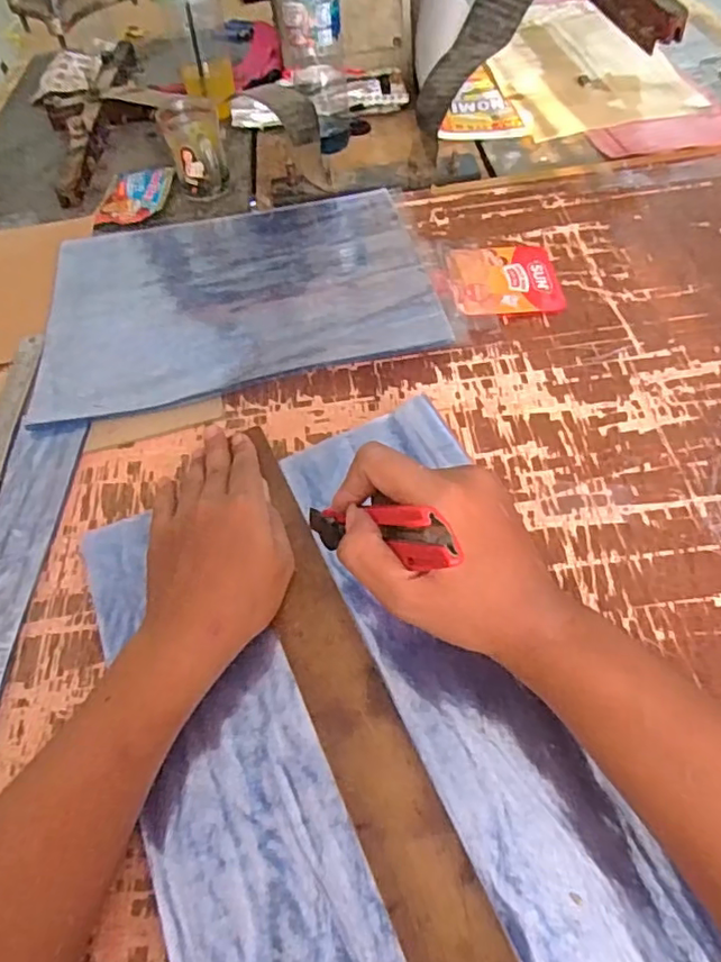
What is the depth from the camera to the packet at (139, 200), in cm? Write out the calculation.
Opposite edges: (95, 224), (173, 168)
True size across the view ~ 11.7 cm
Apparent size = sqrt((173 - 95)**2 + (224 - 168)**2) = 96 px
Focal length ~ 630 px
Depth = focal length * true size / apparent size = 630 * 11.7 / 96 = 76.8 cm
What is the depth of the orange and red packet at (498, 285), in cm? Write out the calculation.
Opposite edges: (448, 283), (557, 278)
True size across the view ~ 10.2 cm
Apparent size = sqrt((557 - 448)**2 + (283 - 278)**2) = 109 px
Depth = focal length * true size / apparent size = 630 * 10.2 / 109 = 59.0 cm
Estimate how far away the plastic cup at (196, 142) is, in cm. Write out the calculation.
Opposite edges: (178, 98), (217, 196)
True size across the view ~ 12.2 cm
Apparent size = sqrt((217 - 178)**2 + (196 - 98)**2) = 105 px
Depth = focal length * true size / apparent size = 630 * 12.2 / 105 = 73.2 cm
